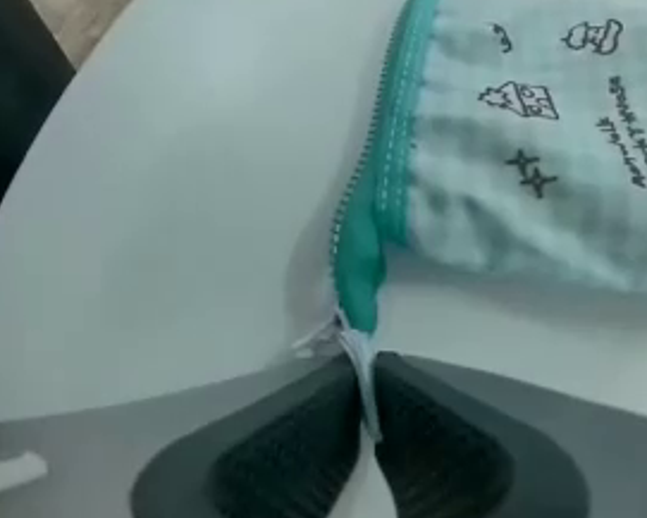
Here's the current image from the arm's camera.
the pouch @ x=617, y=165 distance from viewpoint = 0.096 meters
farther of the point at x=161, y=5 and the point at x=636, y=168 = the point at x=161, y=5
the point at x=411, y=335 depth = 0.122 meters
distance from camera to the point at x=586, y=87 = 0.110 meters
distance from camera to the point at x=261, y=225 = 0.133 meters
